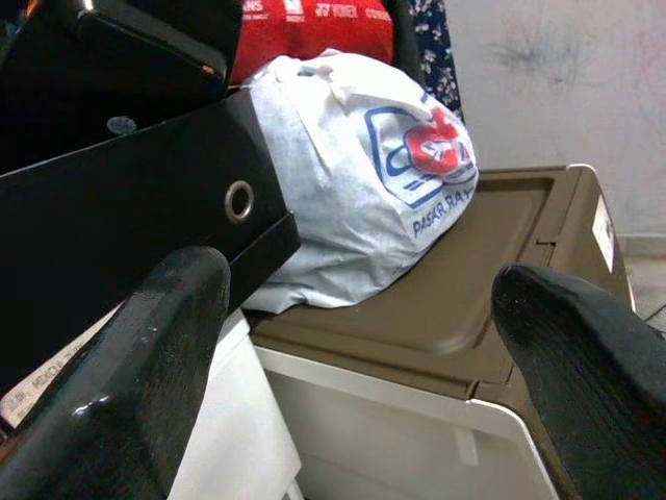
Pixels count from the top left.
| viewer distance to pixel <436, 379> | 26.2 centimetres |
| pixel <431, 70> camera depth | 121.7 centimetres |
| Distance (pixel <288, 256>, pixel <58, 382>) | 26.3 centimetres |
| distance from camera to pixel <172, 364> | 6.7 centimetres |
